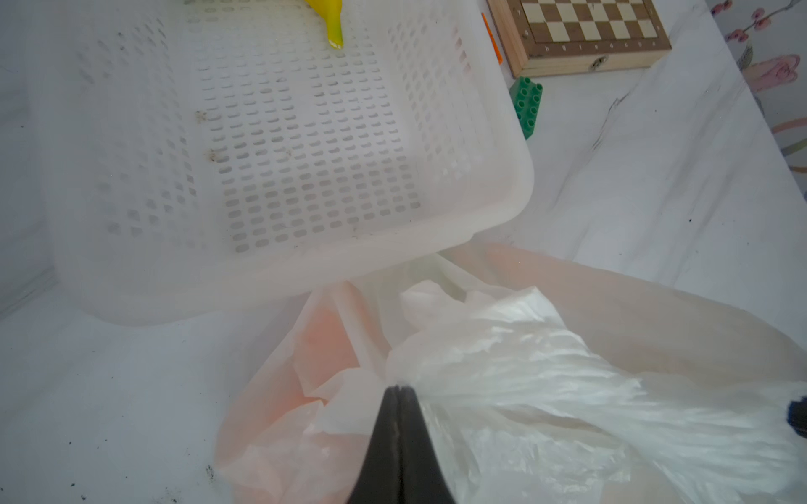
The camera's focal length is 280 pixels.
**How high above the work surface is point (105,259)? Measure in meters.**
0.100 metres

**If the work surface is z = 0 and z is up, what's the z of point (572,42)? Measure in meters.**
0.031 metres

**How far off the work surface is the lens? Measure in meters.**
0.262 metres

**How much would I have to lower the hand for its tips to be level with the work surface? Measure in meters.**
0.161 metres

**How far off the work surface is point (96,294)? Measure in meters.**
0.104 metres

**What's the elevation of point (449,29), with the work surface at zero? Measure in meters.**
0.095 metres

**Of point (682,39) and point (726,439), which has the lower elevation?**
Point (682,39)

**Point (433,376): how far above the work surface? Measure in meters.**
0.163 metres

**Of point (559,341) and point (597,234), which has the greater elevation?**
Point (559,341)

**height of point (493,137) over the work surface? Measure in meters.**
0.096 metres

